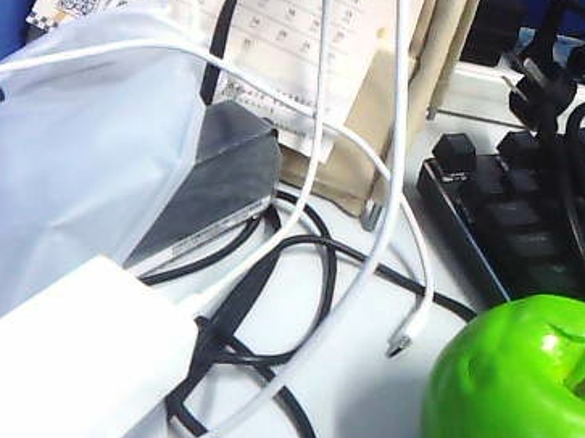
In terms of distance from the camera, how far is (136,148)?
11.04 inches

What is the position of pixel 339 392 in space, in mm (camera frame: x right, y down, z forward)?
(18, 65, 276)

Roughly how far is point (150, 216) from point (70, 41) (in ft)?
0.364

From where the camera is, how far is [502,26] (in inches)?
16.95

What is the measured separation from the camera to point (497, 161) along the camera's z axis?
368 millimetres

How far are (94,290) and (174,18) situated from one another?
6.43 inches

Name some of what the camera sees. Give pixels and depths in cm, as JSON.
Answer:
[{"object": "white charger", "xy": [44, 406], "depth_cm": 20.3}]

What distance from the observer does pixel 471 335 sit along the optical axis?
8.79 inches

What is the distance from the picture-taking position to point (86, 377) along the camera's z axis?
0.697ft

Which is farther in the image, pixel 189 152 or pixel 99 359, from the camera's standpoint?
pixel 189 152

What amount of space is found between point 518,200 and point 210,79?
152 mm

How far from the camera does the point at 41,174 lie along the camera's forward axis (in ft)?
0.897

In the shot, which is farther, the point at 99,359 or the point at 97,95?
the point at 97,95

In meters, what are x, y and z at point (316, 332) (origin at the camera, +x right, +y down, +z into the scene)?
(0.009, 0.043, 0.281)

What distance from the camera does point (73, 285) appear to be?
232mm

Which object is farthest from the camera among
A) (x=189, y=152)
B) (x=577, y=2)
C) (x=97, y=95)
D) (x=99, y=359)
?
(x=577, y=2)

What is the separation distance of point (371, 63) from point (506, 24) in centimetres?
13.7

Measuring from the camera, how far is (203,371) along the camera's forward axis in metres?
0.268
